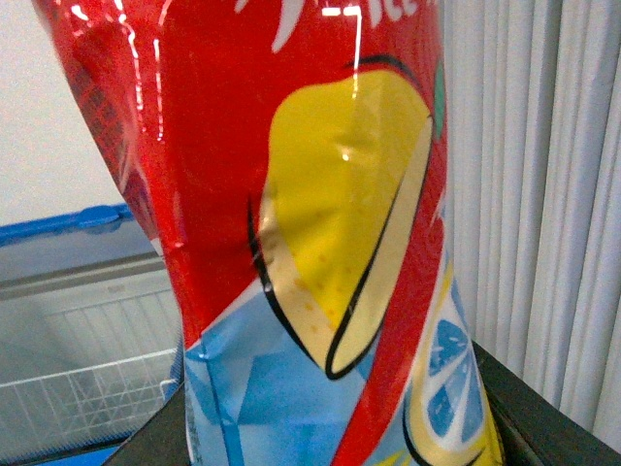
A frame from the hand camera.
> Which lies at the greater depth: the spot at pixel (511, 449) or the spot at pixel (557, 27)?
spot at pixel (557, 27)
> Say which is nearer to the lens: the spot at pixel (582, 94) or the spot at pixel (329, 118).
spot at pixel (329, 118)
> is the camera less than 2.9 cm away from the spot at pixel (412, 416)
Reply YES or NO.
NO
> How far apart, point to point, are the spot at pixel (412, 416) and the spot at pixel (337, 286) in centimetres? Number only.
2.6
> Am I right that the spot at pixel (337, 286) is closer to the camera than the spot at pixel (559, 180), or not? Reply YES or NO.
YES
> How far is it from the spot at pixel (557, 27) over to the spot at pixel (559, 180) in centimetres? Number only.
15.1
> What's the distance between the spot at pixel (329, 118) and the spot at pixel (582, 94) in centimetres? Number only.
40.9
